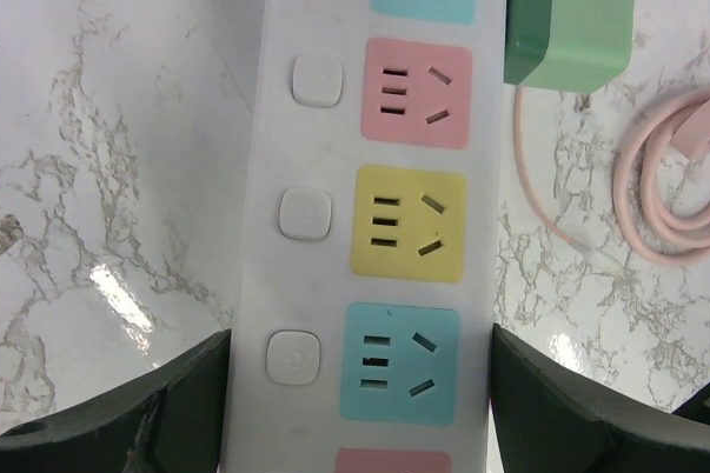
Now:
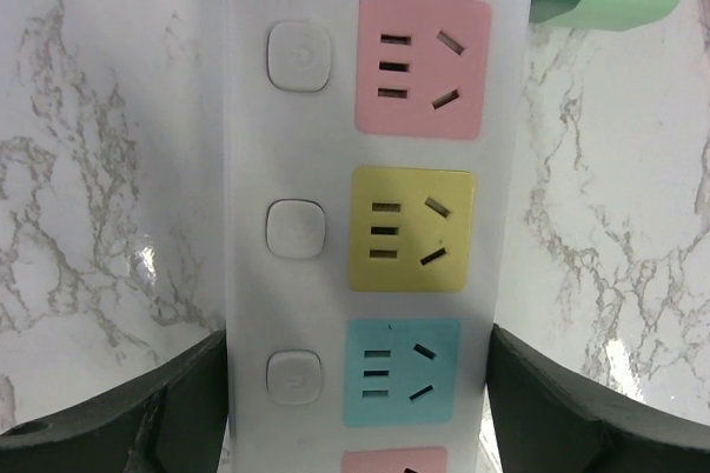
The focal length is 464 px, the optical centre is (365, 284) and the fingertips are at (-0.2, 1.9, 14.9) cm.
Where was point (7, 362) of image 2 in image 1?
[39, 326]
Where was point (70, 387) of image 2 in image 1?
[87, 345]
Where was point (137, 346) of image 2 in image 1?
[139, 310]
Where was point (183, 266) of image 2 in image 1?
[173, 248]
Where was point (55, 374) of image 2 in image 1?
[76, 334]
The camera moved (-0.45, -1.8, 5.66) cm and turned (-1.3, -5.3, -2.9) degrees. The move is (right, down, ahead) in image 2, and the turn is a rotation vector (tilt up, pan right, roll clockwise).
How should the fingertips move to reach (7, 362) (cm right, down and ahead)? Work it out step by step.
In image 1: (39, 326)
Lens distortion: small
Without the rotation = (39, 326) rotated by (1.3, 5.3, 2.9) degrees = (98, 299)
Disparity in x = 98 - 7 = 91 px
Pixels from centre = 98 - 365 = -267 px
Depth = (focal length * move right - pixels from centre * move ahead) / disparity = (464 * (-0.45) - (-267) * 5.66) / 91 = (-208.8 - (-1511.22)) / 91 = 1302.42 / 91 = 14.3 cm
Right of the camera ≈ -11.2 cm
Down from the camera ≈ 2.5 cm
From the fingertips = (right, down, depth) - fingertips = (-11.2, 2.5, 14.3) - (-0.2, 1.9, 14.9) = (-11.0, 0.6, -0.6) cm
If I closed now, would that point be between the fingertips? no
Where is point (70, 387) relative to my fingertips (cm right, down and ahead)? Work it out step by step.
In image 1: (87, 345)
Lens distortion: small
Without the rotation = (87, 345) rotated by (1.3, 5.3, 2.9) degrees = (141, 319)
Disparity in x = 141 - 70 = 71 px
Pixels from centre = 141 - 365 = -224 px
Depth = (focal length * move right - pixels from centre * move ahead) / disparity = (464 * (-0.45) - (-224) * 5.66) / 71 = (-208.8 - (-1267.84)) / 71 = 1059.04 / 71 = 14.9 cm
Right of the camera ≈ -9.7 cm
Down from the camera ≈ 3.4 cm
From the fingertips = (right, down, depth) - fingertips = (-9.7, 3.4, 14.9) - (-0.2, 1.9, 14.9) = (-9.5, 1.5, 0.0) cm
If I closed now, would that point be between the fingertips? no
